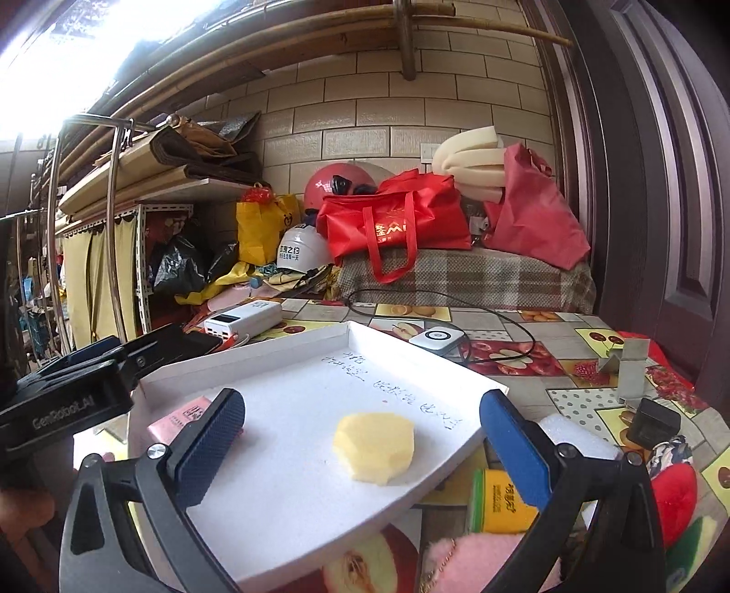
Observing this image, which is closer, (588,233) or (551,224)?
(551,224)

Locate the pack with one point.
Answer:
(185, 418)

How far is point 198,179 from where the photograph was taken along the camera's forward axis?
0.652 meters

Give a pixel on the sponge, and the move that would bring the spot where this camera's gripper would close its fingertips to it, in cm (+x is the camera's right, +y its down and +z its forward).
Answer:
(374, 446), offset (0.8, 6.1, 5.5)

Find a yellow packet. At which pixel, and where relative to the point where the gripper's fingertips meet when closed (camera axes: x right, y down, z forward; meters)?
(502, 502), offset (0.087, 0.084, 0.000)

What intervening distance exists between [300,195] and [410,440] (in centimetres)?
105.9

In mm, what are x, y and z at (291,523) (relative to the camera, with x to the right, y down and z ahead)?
(-46, 139, 140)

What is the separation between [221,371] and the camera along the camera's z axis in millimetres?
296

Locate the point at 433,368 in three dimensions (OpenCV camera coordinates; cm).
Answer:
(7.8, 6.3, 29.4)

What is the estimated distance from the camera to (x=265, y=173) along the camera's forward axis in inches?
41.39

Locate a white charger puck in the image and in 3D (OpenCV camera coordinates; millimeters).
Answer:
(435, 340), at (111, 46, 410)

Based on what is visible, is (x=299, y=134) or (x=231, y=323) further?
(x=299, y=134)

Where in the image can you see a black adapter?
(652, 422)

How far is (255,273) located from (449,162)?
72.1cm

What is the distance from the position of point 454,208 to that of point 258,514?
738mm

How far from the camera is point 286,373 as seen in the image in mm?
331

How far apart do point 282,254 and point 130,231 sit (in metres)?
0.619

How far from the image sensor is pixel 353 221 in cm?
70.8

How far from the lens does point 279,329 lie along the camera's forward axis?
1.636 feet

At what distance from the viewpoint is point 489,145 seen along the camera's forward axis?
62.4 cm

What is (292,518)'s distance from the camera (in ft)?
0.474

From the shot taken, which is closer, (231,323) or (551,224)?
(231,323)
